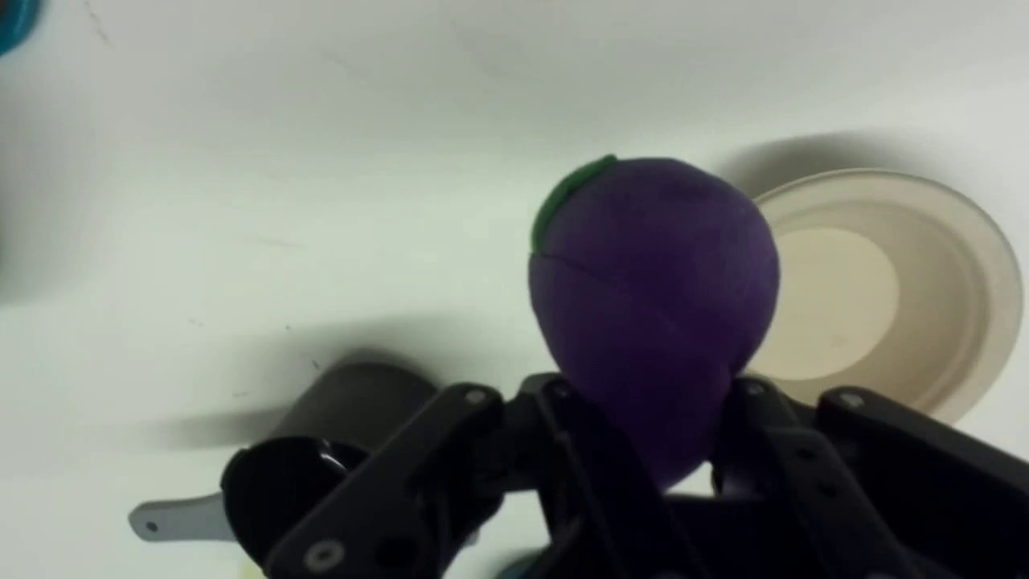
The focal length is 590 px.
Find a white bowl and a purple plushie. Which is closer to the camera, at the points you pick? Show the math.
White bowl: at (898, 312), depth: about 30.3 cm
Purple plushie: at (655, 258), depth: about 12.8 cm
Comparison: 12.8 < 30.3
Closer: purple plushie
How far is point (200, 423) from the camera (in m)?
0.389
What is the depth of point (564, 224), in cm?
14.1
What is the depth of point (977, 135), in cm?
27.2
